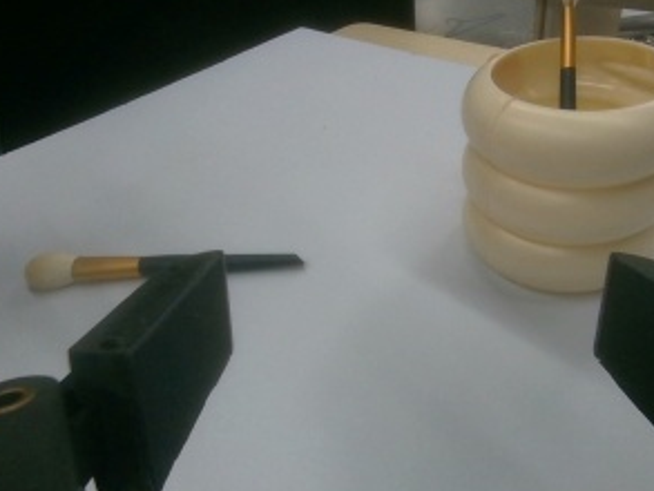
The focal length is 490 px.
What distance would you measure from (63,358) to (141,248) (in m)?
0.088

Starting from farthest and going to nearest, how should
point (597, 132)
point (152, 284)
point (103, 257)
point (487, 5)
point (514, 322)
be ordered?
point (487, 5) → point (103, 257) → point (514, 322) → point (597, 132) → point (152, 284)

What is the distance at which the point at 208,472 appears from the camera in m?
0.210

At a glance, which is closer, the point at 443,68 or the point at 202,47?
the point at 443,68

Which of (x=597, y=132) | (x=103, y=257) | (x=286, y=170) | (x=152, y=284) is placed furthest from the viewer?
(x=286, y=170)

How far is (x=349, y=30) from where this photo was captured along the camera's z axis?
0.659m

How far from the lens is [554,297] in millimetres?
244

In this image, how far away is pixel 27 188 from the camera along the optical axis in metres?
0.430

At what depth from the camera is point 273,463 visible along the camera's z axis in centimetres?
20.7

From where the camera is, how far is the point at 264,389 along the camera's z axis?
0.236 meters

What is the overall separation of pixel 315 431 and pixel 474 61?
17.62 inches

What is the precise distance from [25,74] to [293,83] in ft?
1.294

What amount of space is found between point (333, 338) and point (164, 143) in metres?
0.287

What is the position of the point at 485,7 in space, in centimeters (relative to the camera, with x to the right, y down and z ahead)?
(79.2, -118.8, 235.0)

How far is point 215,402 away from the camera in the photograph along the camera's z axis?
23.5cm

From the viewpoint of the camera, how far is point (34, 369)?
27.3cm

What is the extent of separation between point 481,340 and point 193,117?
36.8 centimetres

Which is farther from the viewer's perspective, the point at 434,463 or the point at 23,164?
the point at 23,164

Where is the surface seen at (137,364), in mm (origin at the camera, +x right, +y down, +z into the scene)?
(-25, 16, 66)

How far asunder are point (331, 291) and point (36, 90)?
608mm

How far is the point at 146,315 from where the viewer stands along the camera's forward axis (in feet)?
0.244

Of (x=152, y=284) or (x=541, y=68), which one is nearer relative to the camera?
(x=152, y=284)

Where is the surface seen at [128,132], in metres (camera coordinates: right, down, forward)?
(-0.190, -0.109, 0.482)
